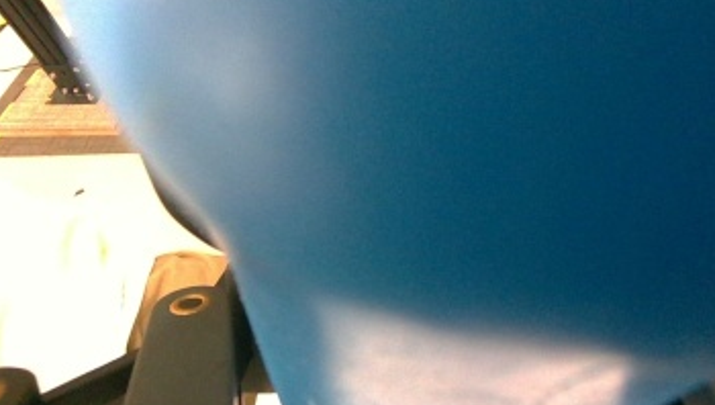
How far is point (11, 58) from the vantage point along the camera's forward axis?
152.2cm

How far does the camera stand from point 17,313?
12.65 inches

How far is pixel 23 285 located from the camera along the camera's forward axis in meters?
0.34

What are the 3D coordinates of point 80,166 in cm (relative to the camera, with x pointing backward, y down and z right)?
(-120.9, -9.5, -73.3)

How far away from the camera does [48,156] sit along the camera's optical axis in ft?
4.08

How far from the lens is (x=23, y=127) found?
130.8cm

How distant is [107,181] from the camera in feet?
3.84

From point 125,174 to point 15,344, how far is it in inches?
37.91

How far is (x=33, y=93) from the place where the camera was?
139.6cm

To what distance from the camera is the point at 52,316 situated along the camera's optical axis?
333 mm

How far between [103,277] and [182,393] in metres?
0.36

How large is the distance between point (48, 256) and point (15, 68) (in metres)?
1.49

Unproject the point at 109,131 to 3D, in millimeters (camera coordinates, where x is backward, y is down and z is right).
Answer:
(-1268, -197, -691)

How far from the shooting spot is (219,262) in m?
0.42

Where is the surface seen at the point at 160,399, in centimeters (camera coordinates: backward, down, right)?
(-6.3, 2.7, -2.7)

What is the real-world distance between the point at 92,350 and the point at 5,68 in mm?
1588

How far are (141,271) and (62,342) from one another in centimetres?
7.9
